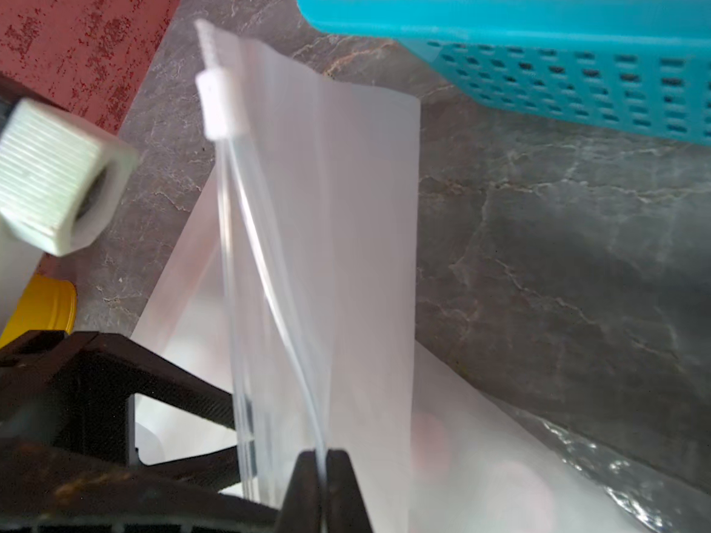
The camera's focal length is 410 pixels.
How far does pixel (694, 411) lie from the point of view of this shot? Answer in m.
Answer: 0.149
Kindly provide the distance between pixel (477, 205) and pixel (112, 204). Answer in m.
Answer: 0.162
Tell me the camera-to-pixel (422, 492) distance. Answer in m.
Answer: 0.184
